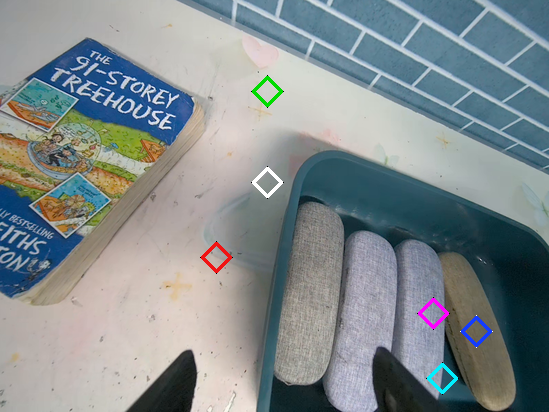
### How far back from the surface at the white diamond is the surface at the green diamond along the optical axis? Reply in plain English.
How much farther the surface at the green diamond is than the surface at the white diamond from the camera: 45 mm.

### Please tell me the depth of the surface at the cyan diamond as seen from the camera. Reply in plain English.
From the viewpoint of this photo, the surface at the cyan diamond is 245 mm away.

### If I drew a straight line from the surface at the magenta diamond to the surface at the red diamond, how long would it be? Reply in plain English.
The surface at the red diamond lies at a distance from the surface at the magenta diamond of about 226 mm.

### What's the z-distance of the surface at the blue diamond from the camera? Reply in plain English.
Along the camera's viewing axis, the surface at the blue diamond is 233 mm out.

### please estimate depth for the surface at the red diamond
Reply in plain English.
The surface at the red diamond appears at a camera distance of 230 mm.

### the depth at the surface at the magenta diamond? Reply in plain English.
The image puts the surface at the magenta diamond at a depth of 223 mm.

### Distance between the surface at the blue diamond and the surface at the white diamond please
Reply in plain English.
Measured point to point, the surface at the blue diamond and the surface at the white diamond are 277 mm apart.

